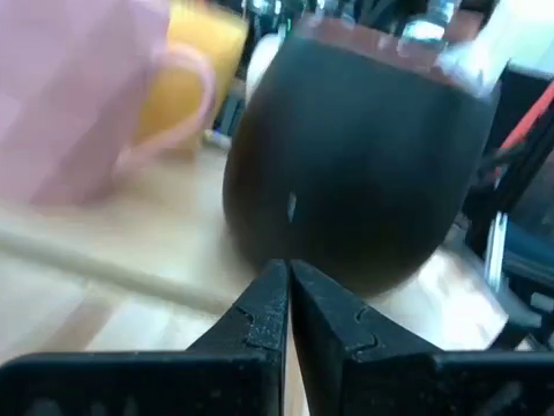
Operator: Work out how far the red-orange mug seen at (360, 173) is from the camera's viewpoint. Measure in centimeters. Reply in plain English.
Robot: Relative to the camera, the red-orange mug seen at (360, 173) sits at a depth of 15.5 centimeters.
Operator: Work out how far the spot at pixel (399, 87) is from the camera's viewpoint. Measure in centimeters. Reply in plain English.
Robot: Relative to the camera, the spot at pixel (399, 87) sits at a depth of 14.7 centimeters.
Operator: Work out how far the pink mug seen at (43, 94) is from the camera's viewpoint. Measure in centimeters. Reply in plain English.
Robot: Relative to the camera, the pink mug seen at (43, 94) sits at a depth of 15.6 centimeters.
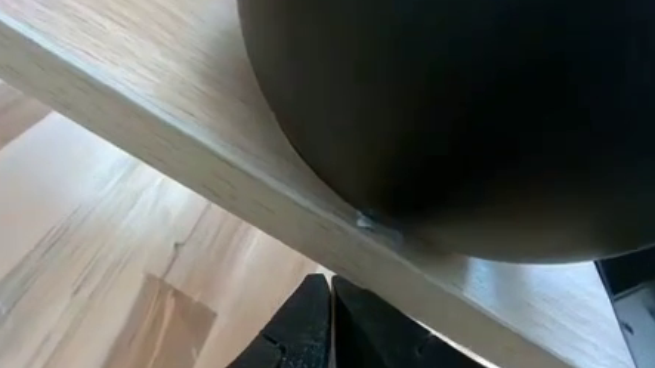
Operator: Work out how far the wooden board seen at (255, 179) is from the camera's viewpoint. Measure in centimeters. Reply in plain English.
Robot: Relative to the camera, the wooden board seen at (255, 179) sits at a depth of 8.7 centimeters.
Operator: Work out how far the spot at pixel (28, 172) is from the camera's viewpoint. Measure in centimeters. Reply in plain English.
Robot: Relative to the camera, the spot at pixel (28, 172) sits at a depth of 25.6 centimeters.
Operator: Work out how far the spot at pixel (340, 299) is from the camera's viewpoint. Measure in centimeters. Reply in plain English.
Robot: Relative to the camera, the spot at pixel (340, 299) sits at a depth of 9.0 centimeters.
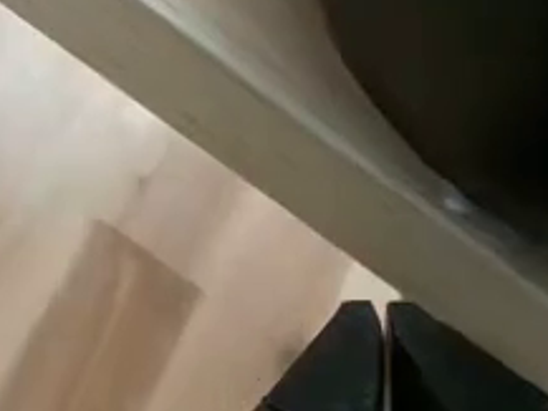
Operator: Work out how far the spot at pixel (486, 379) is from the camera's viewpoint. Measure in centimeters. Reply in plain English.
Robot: Relative to the camera, the spot at pixel (486, 379) sits at a depth of 7.9 centimeters.
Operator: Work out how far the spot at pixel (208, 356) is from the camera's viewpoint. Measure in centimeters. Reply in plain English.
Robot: Relative to the camera, the spot at pixel (208, 356) sits at a depth of 27.7 centimeters.
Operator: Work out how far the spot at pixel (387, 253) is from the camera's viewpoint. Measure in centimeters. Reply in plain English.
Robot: Relative to the camera, the spot at pixel (387, 253) sits at a depth of 9.3 centimeters.
